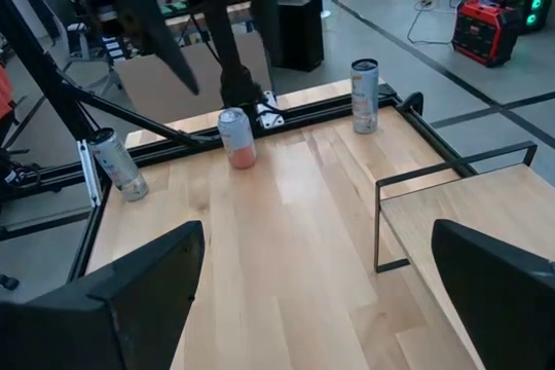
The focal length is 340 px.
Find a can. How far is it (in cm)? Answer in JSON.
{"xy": [366, 66], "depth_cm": 68.7}
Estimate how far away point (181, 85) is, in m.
2.01
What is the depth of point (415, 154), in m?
0.69
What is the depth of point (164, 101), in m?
2.06
